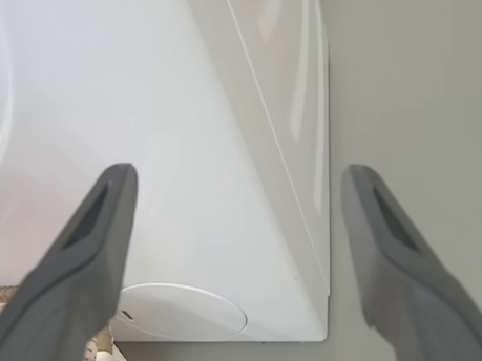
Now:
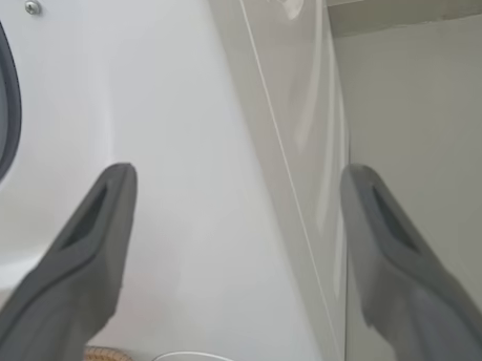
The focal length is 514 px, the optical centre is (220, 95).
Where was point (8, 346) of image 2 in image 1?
on the gripper
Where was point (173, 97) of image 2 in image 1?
out of view
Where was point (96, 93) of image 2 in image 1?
out of view
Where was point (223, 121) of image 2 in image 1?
out of view
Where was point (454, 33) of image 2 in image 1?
out of view
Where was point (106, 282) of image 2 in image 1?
on the gripper
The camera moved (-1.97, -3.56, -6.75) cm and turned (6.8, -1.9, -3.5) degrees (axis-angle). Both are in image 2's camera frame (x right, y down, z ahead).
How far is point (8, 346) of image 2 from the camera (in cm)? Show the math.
Match in image 1: it moves with the camera, so can't triangulate
Estimated depth ≈ 6.2 cm
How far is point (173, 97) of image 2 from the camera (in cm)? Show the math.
Match in image 1: out of view, so can't triangulate
Estimated depth ≈ 25.1 cm
